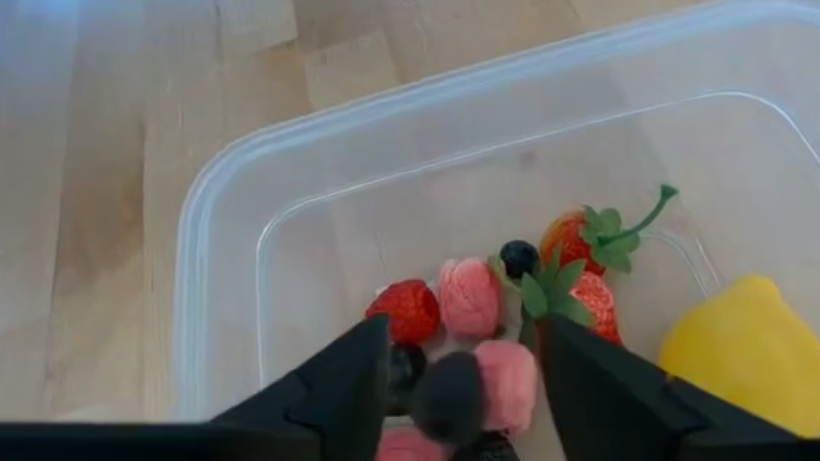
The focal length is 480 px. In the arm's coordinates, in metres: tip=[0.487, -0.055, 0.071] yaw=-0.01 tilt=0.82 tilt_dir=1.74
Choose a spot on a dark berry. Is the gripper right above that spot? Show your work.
Dark berry: pixel (448, 396)
Where the gripper would land: (485, 373)
Offset right in the picture ~ -0.012 m
Offset up in the picture ~ -0.007 m
Picture right, in the arm's axes = (cos(yaw), sin(yaw)) = (cos(-0.01), sin(-0.01)) = (1.000, -0.010)
Picture up, in the arm's axes = (-sin(yaw), cos(yaw)) = (0.010, 1.000)
Move = offset right * picture right + offset up * picture up = -0.012 * (1.000, -0.010) + (-0.007) * (0.010, 1.000) = (-0.012, -0.007) m
Target = tip + move = (0.487, -0.055) + (-0.012, -0.007) = (0.475, -0.062) m
Length of the move = sqrt((-0.012)**2 + (-0.007)**2) = 0.014 m
Lined up (within 0.02 m)? 0.014 < 0.02, so yes
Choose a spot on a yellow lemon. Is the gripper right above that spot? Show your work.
Yellow lemon: pixel (753, 348)
Where the gripper would land: (485, 373)
Offset right in the picture ~ 0.076 m
Offset up in the picture ~ 0.003 m
Picture right, in the arm's axes = (cos(yaw), sin(yaw)) = (cos(-0.01), sin(-0.01)) = (1.000, -0.010)
Picture up, in the arm's axes = (-sin(yaw), cos(yaw)) = (0.010, 1.000)
Move = offset right * picture right + offset up * picture up = 0.076 * (1.000, -0.010) + 0.003 * (0.010, 1.000) = (0.076, 0.002) m
Target = tip + move = (0.487, -0.055) + (0.076, 0.002) = (0.563, -0.053) m
Length of the move = sqrt(0.076**2 + 0.002**2) = 0.076 m
Lined up (within 0.02 m)? 0.076 >= 0.02, so no
